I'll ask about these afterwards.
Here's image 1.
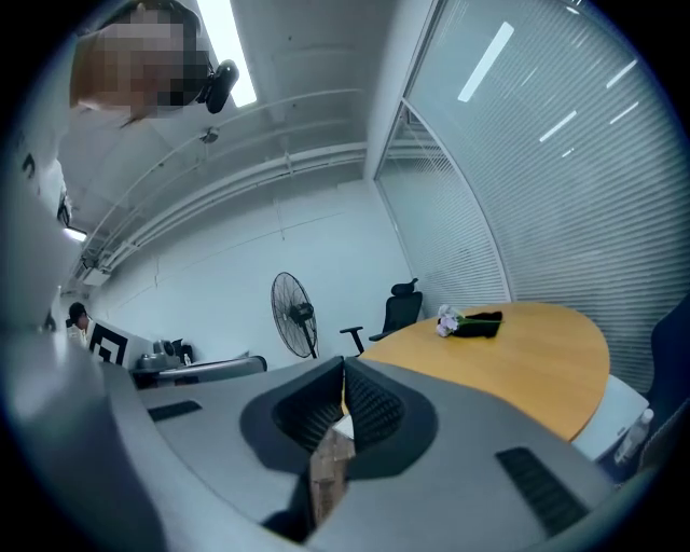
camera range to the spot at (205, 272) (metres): 1.9
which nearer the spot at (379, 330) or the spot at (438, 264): spot at (438, 264)
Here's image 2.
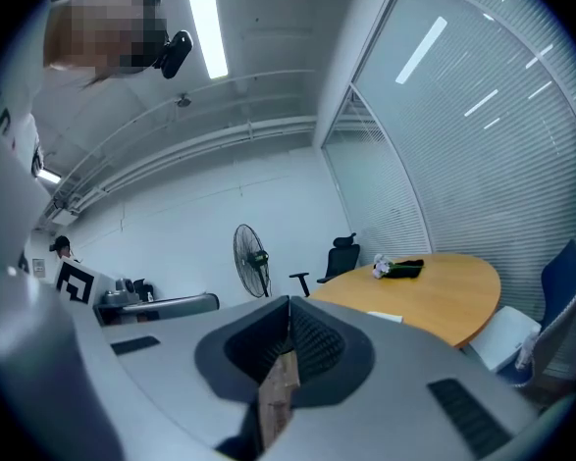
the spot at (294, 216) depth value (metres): 2.1
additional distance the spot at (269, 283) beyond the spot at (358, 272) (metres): 0.9
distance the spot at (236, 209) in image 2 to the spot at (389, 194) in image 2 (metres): 1.9
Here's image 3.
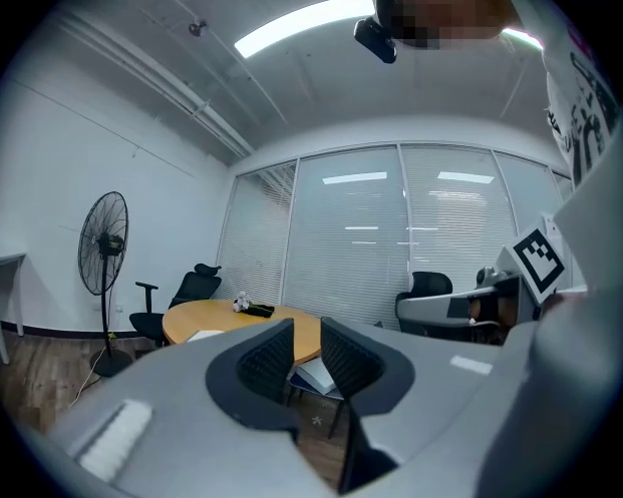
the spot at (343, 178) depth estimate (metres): 1.4
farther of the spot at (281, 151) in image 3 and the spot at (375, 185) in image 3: spot at (281, 151) in image 3
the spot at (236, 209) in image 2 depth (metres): 2.1
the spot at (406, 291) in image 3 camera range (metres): 1.0
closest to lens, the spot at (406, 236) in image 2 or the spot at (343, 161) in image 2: spot at (406, 236) in image 2
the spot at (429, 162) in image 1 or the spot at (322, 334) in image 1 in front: spot at (429, 162) in image 1
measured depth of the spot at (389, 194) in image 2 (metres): 1.1
